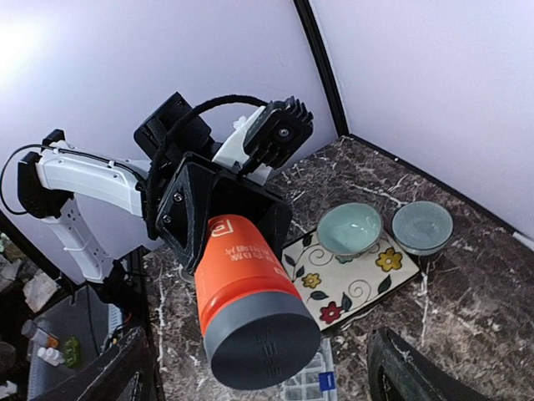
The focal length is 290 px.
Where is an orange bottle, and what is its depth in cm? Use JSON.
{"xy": [260, 332], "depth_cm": 10.5}
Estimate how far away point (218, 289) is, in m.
0.125
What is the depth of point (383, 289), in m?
0.428
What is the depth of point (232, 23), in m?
0.618
